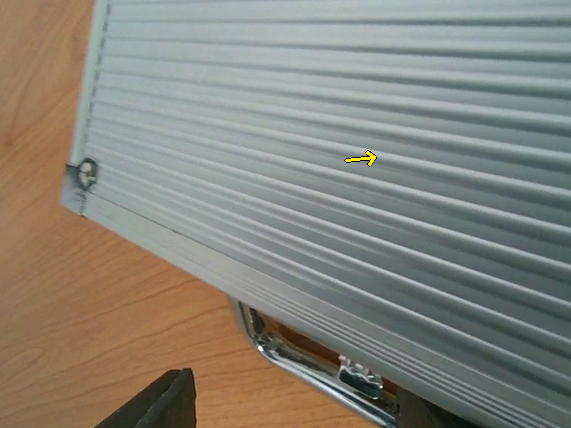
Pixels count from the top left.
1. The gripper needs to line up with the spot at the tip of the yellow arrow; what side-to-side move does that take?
Right: 1.4 centimetres
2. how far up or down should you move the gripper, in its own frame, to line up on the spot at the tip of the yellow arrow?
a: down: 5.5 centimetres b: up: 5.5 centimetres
b
